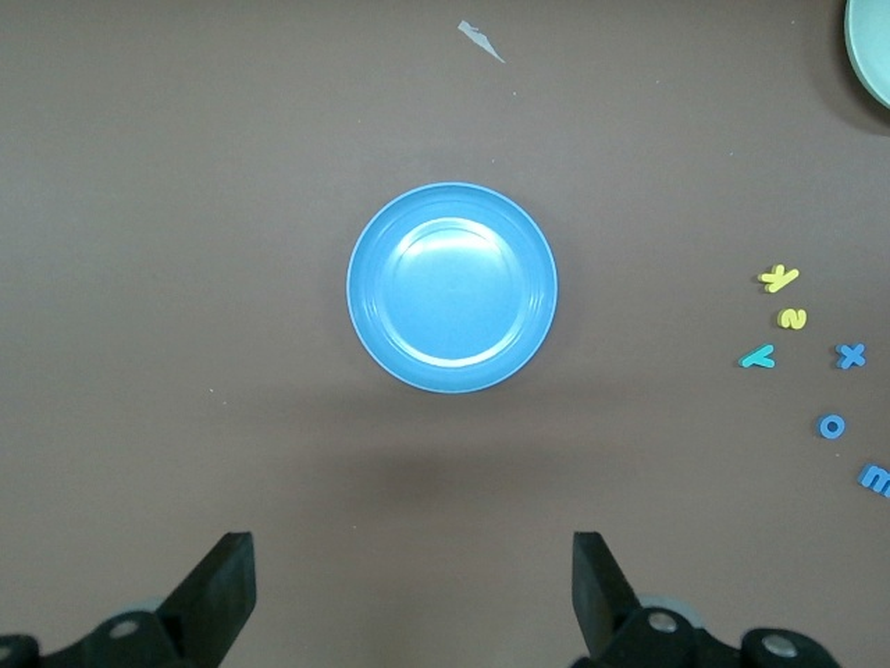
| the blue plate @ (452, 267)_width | 198 mm |
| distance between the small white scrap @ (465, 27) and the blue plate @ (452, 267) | 224 mm |
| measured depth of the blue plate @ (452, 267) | 520 mm |
